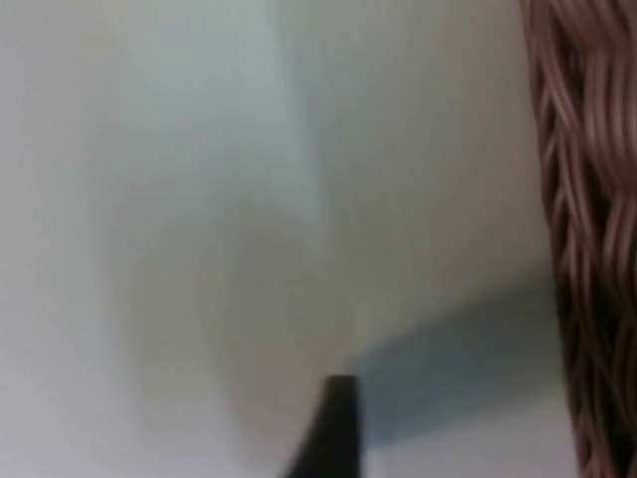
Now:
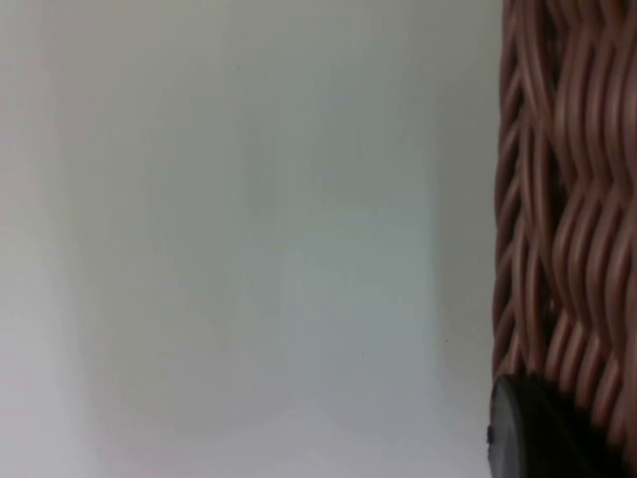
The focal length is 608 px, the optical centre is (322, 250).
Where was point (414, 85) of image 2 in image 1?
out of view
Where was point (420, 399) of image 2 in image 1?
out of view
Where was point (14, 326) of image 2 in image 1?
out of view
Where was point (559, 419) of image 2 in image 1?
on the gripper
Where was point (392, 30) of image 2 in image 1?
out of view
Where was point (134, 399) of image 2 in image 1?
out of view
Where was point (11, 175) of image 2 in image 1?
out of view
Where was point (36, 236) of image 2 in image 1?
out of view
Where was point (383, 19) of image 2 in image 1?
out of view
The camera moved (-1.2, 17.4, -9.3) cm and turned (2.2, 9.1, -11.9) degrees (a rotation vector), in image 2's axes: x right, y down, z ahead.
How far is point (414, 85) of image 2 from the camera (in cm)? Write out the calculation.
Same point in image 1: out of view, so can't triangulate
Depth by eye: about 24.1 cm
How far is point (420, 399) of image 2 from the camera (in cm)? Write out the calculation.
Same point in image 1: out of view, so can't triangulate
Depth by eye: about 27.4 cm
